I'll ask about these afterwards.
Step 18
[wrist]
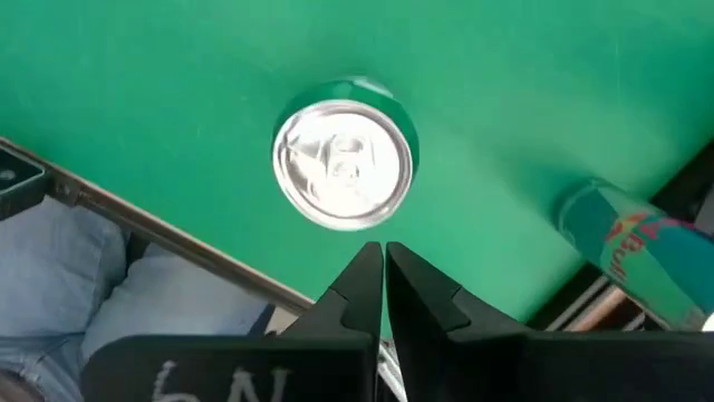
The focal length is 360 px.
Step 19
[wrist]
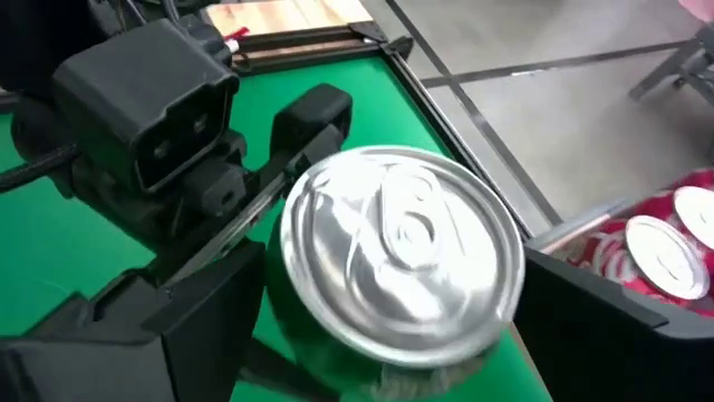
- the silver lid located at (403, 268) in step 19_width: 0.051m
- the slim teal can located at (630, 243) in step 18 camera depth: 0.204m
